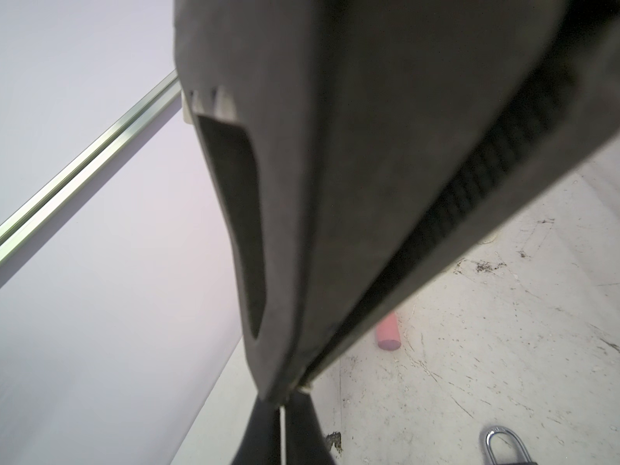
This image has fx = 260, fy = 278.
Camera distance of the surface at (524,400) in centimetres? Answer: 23.1 centimetres
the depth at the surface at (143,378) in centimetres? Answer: 42.9 centimetres
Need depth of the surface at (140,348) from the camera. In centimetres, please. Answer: 42.5 centimetres
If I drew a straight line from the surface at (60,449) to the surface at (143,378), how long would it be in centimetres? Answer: 12.9 centimetres
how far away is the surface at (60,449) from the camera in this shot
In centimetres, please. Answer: 35.8 centimetres
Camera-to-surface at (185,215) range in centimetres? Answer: 47.8 centimetres
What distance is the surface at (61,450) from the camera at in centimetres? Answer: 35.8 centimetres
